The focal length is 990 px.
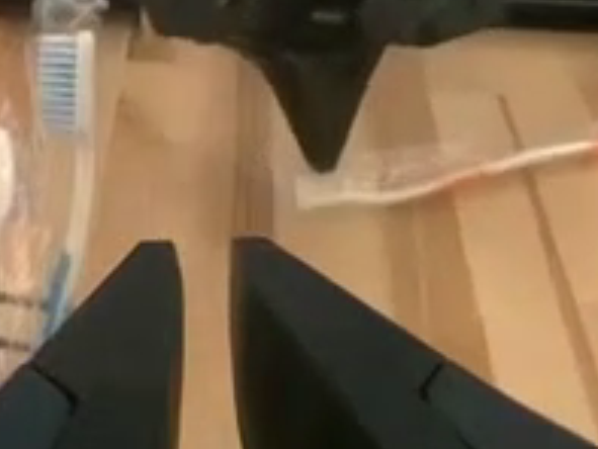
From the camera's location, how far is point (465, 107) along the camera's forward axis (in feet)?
1.892

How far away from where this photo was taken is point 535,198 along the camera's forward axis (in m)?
0.525

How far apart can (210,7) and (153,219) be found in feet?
0.419

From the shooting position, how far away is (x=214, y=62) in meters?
0.589

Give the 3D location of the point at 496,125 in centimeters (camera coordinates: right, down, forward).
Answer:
(10.6, -5.6, 56.7)

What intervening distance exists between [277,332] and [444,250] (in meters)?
0.411

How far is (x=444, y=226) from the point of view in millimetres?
504

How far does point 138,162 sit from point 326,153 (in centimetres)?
10.7

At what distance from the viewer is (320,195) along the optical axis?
50.8 centimetres

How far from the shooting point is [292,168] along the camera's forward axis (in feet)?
1.718

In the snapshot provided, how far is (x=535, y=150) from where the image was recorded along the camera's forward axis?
0.550m

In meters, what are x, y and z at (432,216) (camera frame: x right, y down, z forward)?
(0.063, -0.005, 0.507)

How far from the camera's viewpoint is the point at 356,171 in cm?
52.5

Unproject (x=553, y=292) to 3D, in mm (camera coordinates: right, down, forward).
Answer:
(112, 29, 477)

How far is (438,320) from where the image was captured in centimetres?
45.8

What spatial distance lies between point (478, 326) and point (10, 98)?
279 mm

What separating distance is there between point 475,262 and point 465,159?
7.5 centimetres
